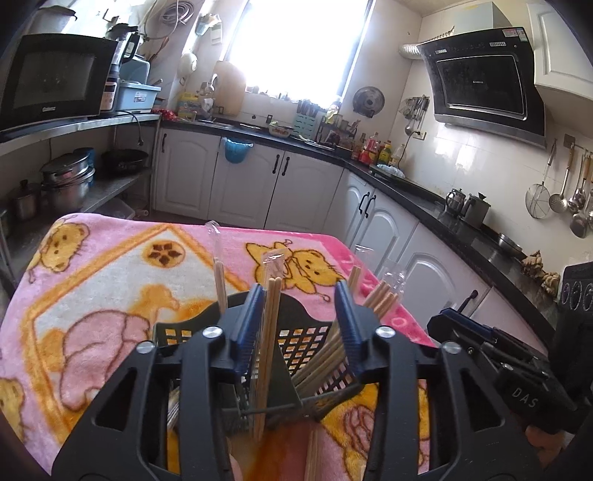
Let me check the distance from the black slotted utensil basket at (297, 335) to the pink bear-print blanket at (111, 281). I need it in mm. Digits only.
320
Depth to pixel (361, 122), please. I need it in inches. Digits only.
71.3
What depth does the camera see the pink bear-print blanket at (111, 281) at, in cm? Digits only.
28.6
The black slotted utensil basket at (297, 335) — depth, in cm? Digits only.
21.1
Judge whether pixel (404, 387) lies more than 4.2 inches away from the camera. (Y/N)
N
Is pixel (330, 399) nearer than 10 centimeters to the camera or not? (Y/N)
N
